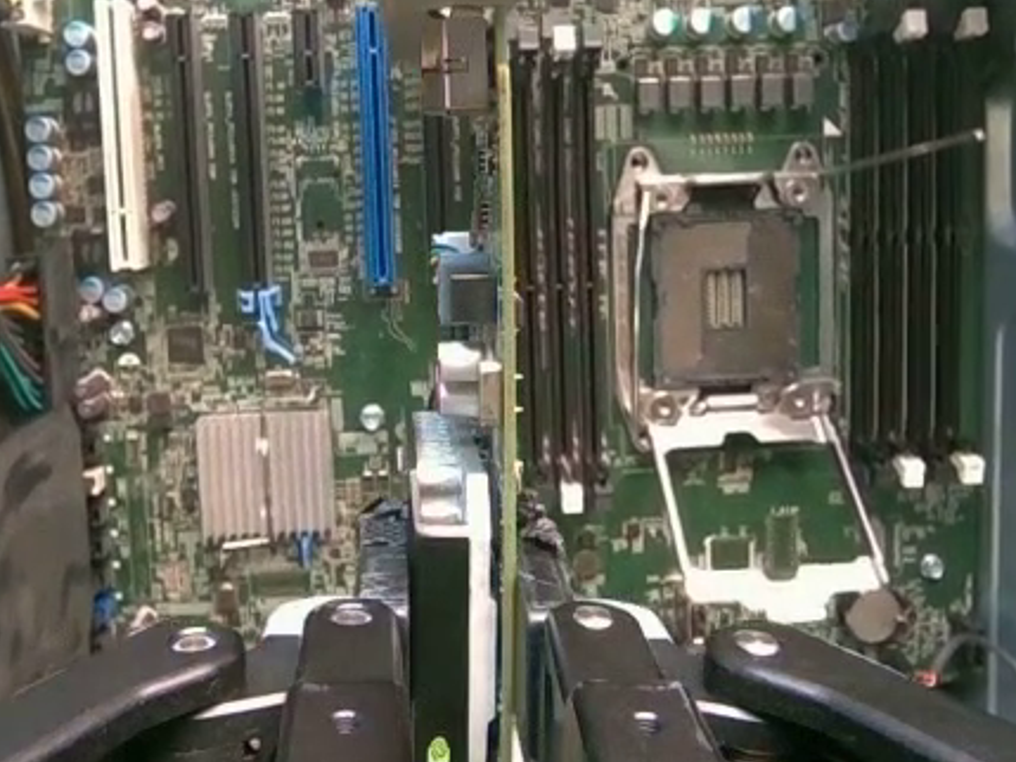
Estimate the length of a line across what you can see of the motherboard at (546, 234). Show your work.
Actual size ≈ 31.5 cm
Edges: (43, 234), (976, 234)
Size in the image = 976 - 43 = 933 px
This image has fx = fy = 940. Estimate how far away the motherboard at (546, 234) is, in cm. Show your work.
Distance = focal length × actual size / size in the image = 940 × 31.5 / 933 = 31.7 cm
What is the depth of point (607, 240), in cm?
31.3
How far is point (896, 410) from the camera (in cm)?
31.9
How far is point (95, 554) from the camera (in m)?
0.310
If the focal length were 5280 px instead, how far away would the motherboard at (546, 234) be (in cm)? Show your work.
Distance = focal length × actual size / size in the image = 5280 × 31.5 / 933 = 178.3 cm
